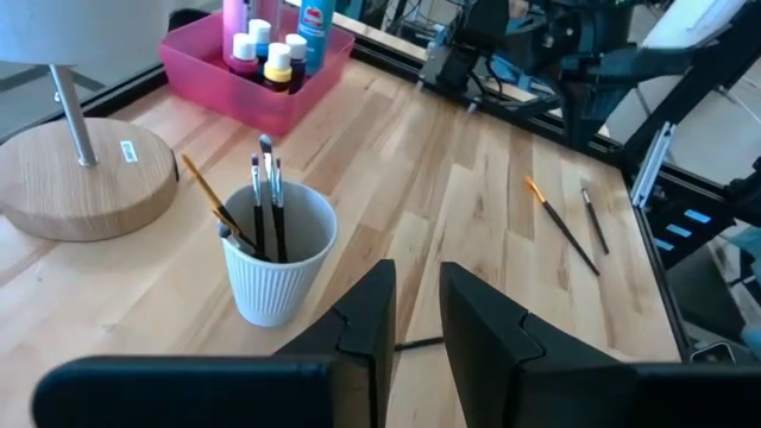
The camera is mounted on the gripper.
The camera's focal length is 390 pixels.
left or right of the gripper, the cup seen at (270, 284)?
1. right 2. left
2. left
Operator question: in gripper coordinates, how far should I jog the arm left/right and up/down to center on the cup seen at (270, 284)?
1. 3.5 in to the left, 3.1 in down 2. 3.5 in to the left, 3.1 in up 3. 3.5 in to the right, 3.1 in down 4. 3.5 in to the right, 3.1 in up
1. 3.5 in to the left, 3.1 in down
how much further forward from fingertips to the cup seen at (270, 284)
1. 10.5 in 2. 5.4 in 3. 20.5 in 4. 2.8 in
2. 5.4 in
